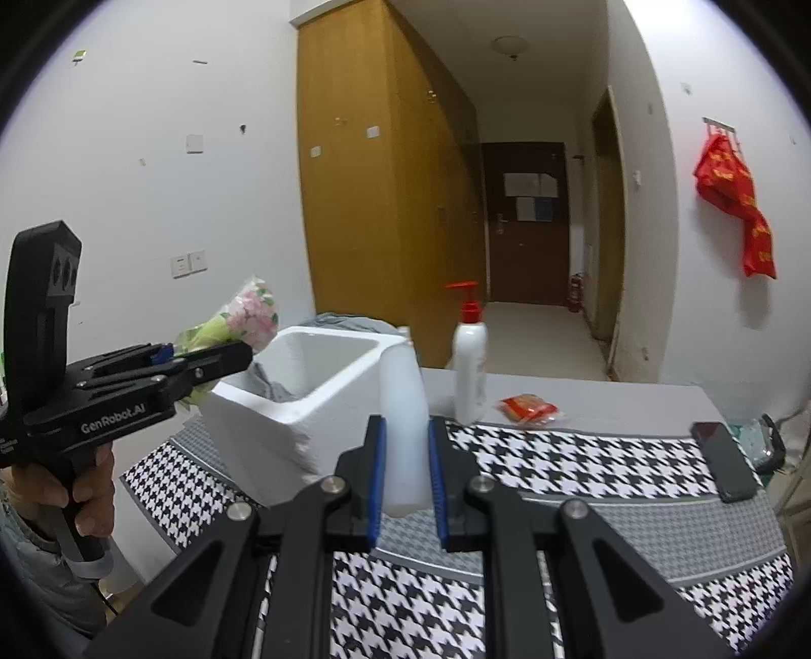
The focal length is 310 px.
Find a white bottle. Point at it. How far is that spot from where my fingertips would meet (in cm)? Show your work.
Where the fingertips would meet: at (408, 430), depth ≈ 12.9 cm
White bottle: at (471, 332), depth ≈ 39.3 cm
Ahead = object depth - fingertip depth = 39.3 - 12.9 = 26.4 cm
Right of the fingertips ≈ 8.3 cm
Down from the fingertips ≈ -5.2 cm
Total distance = √(ahead² + right² + down²) = √(26.4² + 8.3² + (-5.2)²) = 28.2 cm
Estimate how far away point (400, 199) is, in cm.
141.4
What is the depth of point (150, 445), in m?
0.869
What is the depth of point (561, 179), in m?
2.970
